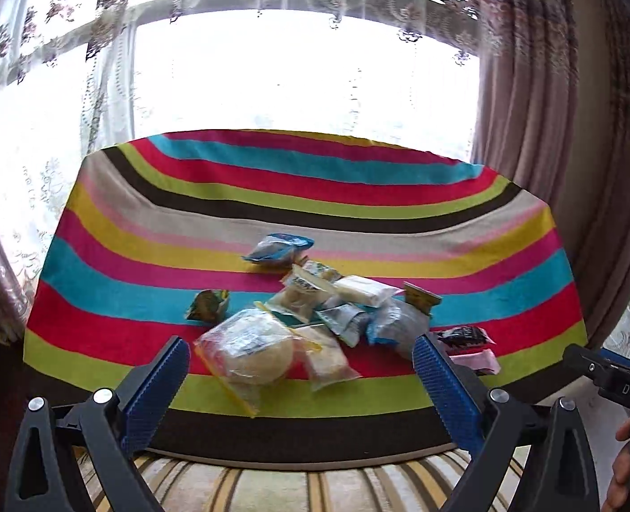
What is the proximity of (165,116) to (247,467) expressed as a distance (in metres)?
0.76

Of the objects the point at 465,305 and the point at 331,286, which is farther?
the point at 465,305

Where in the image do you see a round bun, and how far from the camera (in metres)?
(246, 353), 0.224 metres

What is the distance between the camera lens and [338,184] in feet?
2.00

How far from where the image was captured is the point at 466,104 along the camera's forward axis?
2.006ft

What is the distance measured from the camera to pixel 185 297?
0.33 m

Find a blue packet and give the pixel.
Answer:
(278, 248)

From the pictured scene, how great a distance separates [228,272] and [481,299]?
408 millimetres

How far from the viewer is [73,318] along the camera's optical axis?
0.828 feet

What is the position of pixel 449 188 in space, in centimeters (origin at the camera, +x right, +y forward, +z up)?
(33.9, 62.2, 17.0)

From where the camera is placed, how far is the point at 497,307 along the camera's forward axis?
0.38m

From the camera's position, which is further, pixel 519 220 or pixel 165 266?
pixel 519 220

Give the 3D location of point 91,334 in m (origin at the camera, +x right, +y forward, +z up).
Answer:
(-0.275, 0.247, -0.096)

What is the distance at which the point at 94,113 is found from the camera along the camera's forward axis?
479 mm

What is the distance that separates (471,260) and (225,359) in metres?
0.45

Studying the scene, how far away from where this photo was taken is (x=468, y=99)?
605 mm

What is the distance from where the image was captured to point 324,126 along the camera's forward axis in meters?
0.64

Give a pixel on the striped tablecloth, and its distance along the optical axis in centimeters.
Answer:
(300, 179), 59.4 centimeters

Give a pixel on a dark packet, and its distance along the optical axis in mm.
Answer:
(464,335), 285 mm

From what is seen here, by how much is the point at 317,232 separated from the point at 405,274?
176mm

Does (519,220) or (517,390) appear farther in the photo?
(519,220)
